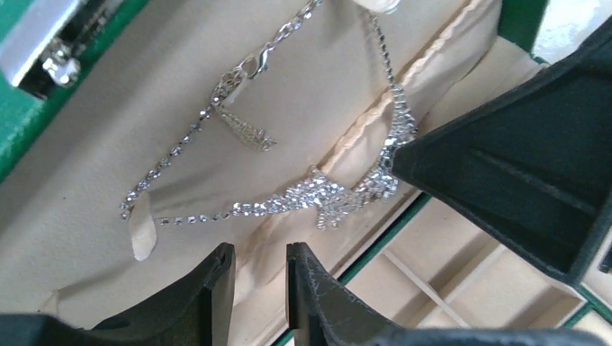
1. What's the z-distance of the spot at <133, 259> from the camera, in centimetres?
about 10.8 centimetres
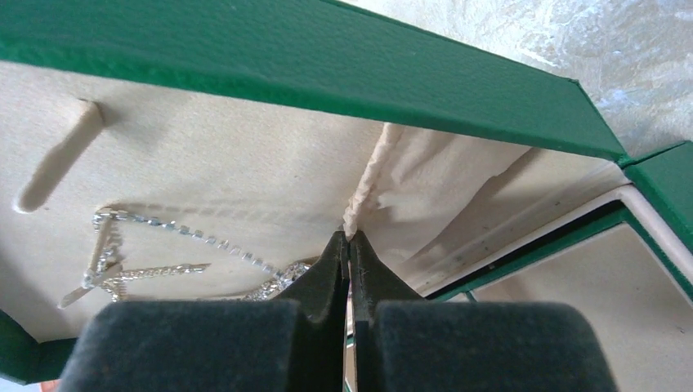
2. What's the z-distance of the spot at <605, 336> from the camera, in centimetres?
about 11.8 centimetres
